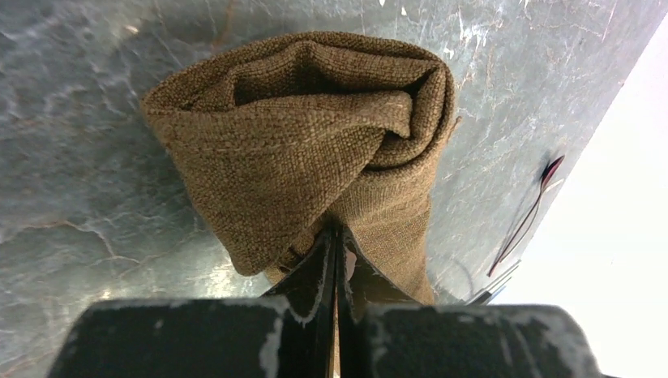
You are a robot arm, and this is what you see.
[request] How much distance separates the camera from pixel (232, 11) in centimeters? Tell me briefly.
[reply] The camera is 8.6 cm from pixel (232, 11).
[request] From this vantage point, how far off is pixel (279, 165) in centimeters? Tell me briefly.
[reply] Its depth is about 8.9 cm.
[request] Give the depth of pixel (542, 268) relative to the camera. Use centimeters. Tell me briefly.
[reply] Depth: 74.7 cm.
[request] Determine whether pixel (140, 252) or pixel (455, 282) is closer to the camera. Tell me briefly.
[reply] I'd say pixel (140, 252).
